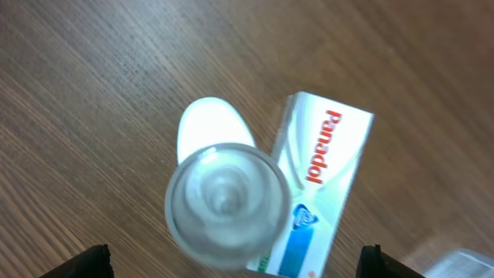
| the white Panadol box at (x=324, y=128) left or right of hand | right |
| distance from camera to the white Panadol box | 0.187m |
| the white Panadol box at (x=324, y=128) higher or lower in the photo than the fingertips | higher |
